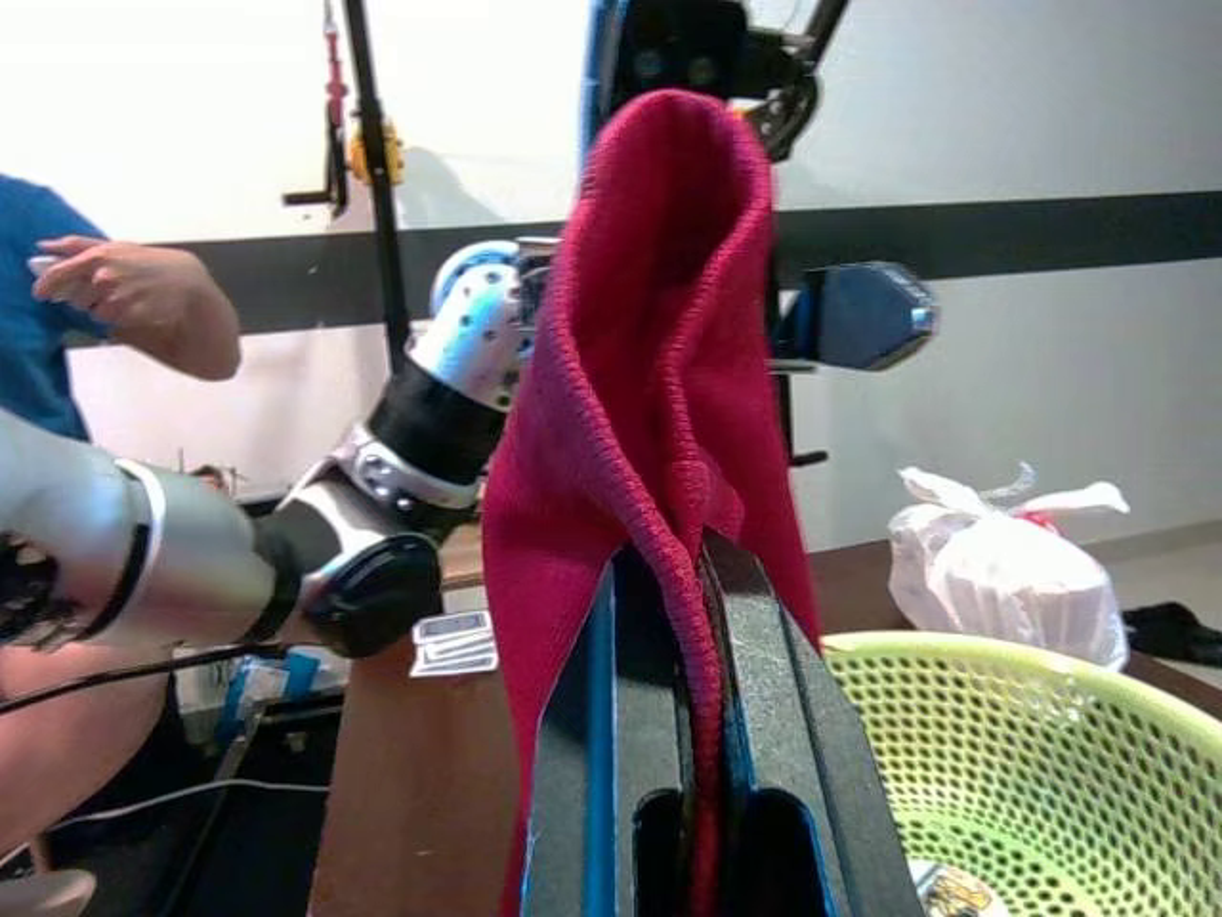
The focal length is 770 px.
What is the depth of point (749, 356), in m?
0.116
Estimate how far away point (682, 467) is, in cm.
8.8
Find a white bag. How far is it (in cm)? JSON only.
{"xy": [1003, 575], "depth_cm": 62.0}
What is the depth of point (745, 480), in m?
0.121
